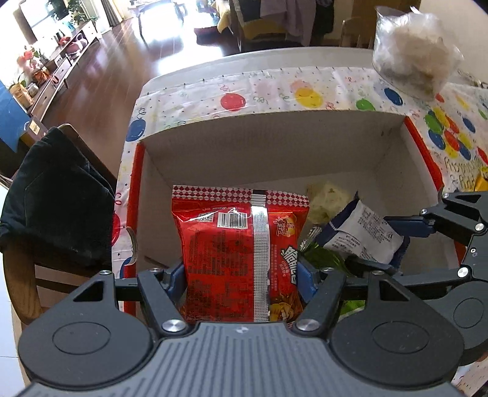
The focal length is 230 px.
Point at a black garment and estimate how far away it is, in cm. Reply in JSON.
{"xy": [58, 204], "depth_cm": 37.3}
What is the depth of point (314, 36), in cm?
147.2
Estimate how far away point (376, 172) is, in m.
0.271
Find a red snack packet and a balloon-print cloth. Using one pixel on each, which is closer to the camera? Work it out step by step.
Red snack packet: at (239, 236), depth ≈ 13.6 cm
Balloon-print cloth: at (358, 89), depth ≈ 35.7 cm
Compare the depths: 13.6 < 35.7
Closer to the camera: red snack packet
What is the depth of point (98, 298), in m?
0.077
